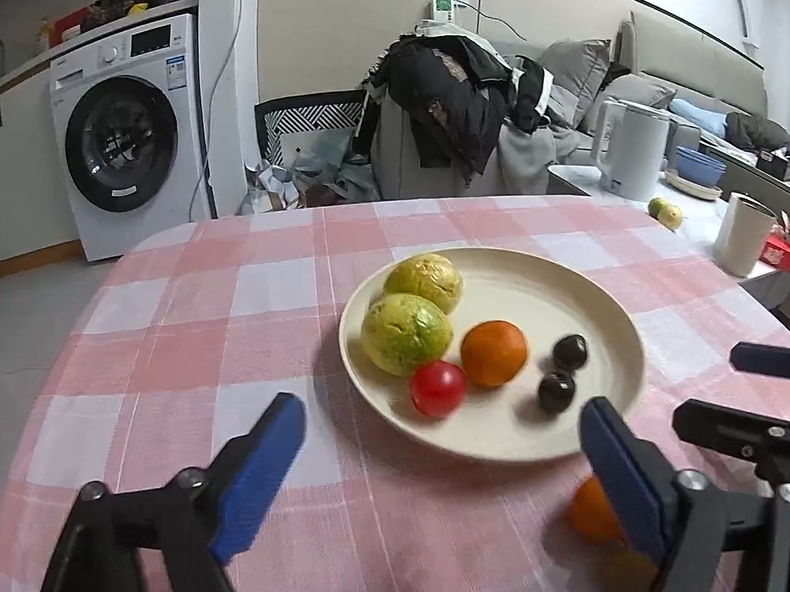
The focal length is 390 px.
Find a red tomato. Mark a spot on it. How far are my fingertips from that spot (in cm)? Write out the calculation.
Where the fingertips would meet: pixel (440, 392), depth ≈ 13.1 cm
Red tomato: pixel (436, 384), depth ≈ 19.5 cm
Forward = object depth - fingertip depth = 19.5 - 13.1 = 6.4 cm
Right of the fingertips ≈ -0.2 cm
Down from the fingertips ≈ 1.3 cm
Straight-line distance = sqrt(forward^2 + right^2 + down^2) = sqrt(6.4^2 + (-0.2)^2 + 1.3^2) = 6.5 cm
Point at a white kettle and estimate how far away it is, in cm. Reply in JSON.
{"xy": [633, 130], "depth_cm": 74.9}
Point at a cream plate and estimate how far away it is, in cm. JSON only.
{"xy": [534, 293], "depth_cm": 31.2}
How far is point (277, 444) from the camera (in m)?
0.087
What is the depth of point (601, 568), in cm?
13.7
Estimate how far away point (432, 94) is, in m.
0.973
